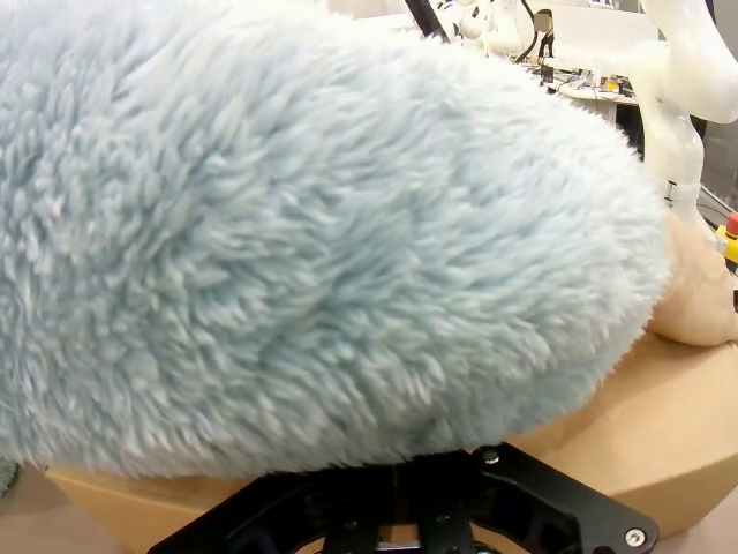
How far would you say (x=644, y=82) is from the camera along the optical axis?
51.4cm

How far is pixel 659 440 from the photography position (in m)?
0.134

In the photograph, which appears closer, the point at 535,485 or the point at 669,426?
the point at 535,485

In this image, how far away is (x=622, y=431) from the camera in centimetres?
14.3

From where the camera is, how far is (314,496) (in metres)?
0.089

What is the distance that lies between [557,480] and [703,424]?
0.366 feet

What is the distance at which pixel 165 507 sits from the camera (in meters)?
0.137

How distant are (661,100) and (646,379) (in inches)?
22.73

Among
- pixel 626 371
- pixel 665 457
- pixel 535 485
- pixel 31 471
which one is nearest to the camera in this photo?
pixel 535 485

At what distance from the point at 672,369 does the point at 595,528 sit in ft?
0.456

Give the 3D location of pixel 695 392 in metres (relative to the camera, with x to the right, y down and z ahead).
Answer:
(0.154, 0.052, 0.147)

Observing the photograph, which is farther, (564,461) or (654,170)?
(654,170)

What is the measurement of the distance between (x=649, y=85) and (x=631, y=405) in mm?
608

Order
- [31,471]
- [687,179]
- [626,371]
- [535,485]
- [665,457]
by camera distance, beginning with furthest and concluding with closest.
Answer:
1. [687,179]
2. [31,471]
3. [626,371]
4. [665,457]
5. [535,485]

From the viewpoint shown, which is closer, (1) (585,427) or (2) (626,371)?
(1) (585,427)

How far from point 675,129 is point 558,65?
5.845ft

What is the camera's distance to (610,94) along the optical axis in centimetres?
178.0

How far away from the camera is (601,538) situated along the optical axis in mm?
68

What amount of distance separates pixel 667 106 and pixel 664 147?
2.63 inches

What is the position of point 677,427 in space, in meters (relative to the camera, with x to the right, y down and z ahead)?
(0.133, 0.062, 0.135)

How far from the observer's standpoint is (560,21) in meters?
1.708

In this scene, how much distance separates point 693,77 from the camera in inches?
15.77

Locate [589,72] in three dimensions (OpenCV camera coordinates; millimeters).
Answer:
(1209, -1138, 1834)
